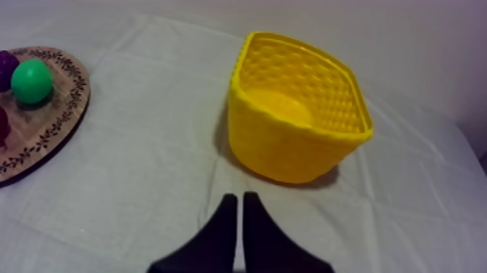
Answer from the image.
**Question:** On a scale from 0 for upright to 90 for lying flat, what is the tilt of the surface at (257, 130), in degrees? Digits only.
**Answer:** 9

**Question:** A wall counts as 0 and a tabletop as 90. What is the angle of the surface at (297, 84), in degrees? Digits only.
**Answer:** 10

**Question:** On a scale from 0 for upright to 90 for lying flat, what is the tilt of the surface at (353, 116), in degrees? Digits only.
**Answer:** 8

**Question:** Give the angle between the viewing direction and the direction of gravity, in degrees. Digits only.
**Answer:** 47

